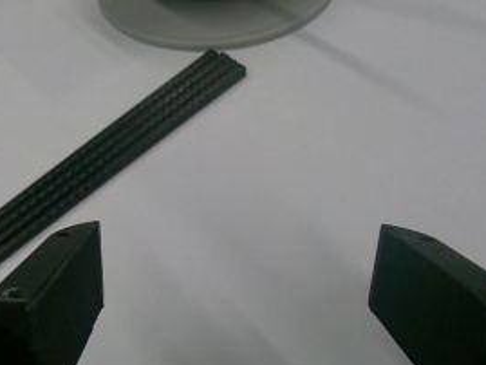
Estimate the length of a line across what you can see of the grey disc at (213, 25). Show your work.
Physical span ≈ 11.4 cm
Opposite edges: (112, 25), (302, 25)
Span in pixels = 302 − 112 = 190 px
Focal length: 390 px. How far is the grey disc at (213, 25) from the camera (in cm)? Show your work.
Distance = focal length × physical span ÷ span in pixels = 390 × 11.4 ÷ 190 = 23.4 cm
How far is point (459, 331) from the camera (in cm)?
7.0
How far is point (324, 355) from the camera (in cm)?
13.5
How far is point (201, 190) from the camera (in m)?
0.174
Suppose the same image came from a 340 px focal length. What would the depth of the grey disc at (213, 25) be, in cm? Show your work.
Distance = focal length × physical span ÷ span in pixels = 340 × 11.4 ÷ 190 = 20.4 cm
